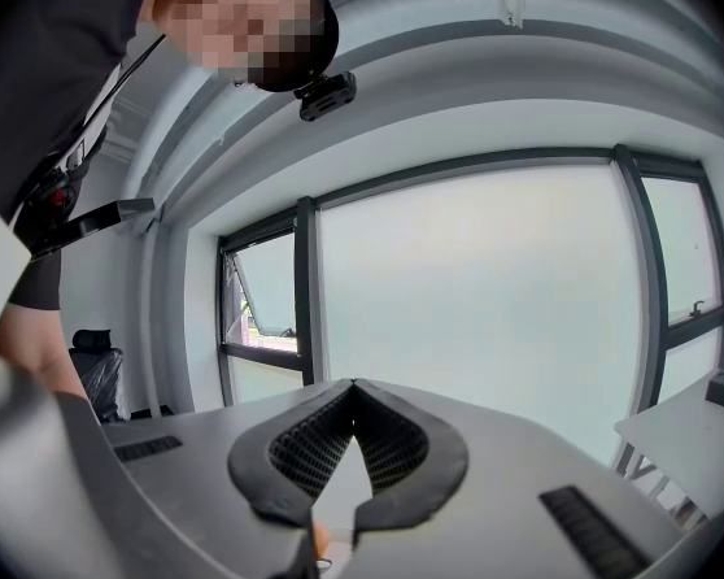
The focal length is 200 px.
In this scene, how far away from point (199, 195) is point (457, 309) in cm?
173.6

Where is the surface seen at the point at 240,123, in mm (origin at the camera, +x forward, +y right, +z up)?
(622, -541, 743)

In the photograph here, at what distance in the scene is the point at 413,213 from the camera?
0.833m

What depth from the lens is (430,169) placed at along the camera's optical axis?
0.736 m

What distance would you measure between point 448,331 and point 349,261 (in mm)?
551

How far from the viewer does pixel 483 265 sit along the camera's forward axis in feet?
2.374

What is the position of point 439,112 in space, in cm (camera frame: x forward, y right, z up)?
(45.8, 24.7, 54.5)

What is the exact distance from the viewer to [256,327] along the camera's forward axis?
4.862ft

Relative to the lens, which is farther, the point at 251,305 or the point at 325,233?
the point at 251,305

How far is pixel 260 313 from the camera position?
1.431 metres

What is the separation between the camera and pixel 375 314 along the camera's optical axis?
2.949ft

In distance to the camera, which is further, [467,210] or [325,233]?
[325,233]

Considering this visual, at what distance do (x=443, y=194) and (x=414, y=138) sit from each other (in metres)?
0.287

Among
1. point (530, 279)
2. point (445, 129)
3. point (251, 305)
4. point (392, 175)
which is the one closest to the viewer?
point (445, 129)

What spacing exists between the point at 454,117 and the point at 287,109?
25.96 inches

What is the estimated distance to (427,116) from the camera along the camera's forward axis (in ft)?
1.565

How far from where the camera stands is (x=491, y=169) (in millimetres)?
676

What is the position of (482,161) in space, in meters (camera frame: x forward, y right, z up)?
(0.652, 0.503, 0.520)

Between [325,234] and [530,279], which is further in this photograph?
[325,234]

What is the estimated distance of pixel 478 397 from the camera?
71.8 cm

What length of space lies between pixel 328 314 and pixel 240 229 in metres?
0.935

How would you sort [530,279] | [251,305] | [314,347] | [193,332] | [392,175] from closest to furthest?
1. [530,279]
2. [392,175]
3. [314,347]
4. [193,332]
5. [251,305]

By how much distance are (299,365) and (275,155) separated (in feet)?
3.375
